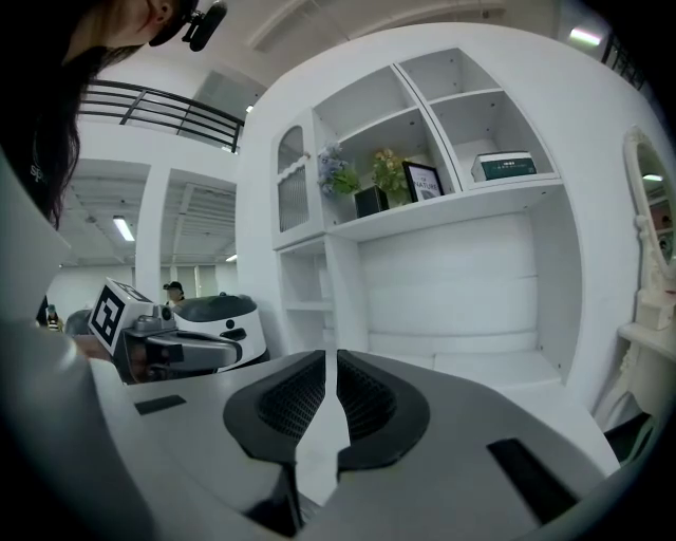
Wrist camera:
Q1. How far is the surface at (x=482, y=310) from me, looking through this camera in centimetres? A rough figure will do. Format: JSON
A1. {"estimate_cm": 45}

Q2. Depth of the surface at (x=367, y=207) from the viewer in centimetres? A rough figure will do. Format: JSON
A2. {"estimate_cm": 50}

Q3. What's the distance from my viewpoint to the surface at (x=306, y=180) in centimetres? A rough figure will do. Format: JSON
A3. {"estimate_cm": 55}

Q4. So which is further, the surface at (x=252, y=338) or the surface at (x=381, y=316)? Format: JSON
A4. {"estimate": "surface at (x=252, y=338)"}

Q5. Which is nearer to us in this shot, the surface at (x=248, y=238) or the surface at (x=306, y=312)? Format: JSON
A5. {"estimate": "surface at (x=306, y=312)"}

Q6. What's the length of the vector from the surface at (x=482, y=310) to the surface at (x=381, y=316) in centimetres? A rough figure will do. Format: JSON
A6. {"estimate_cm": 41}

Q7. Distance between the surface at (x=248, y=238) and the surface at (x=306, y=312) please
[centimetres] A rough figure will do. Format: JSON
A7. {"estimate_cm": 102}

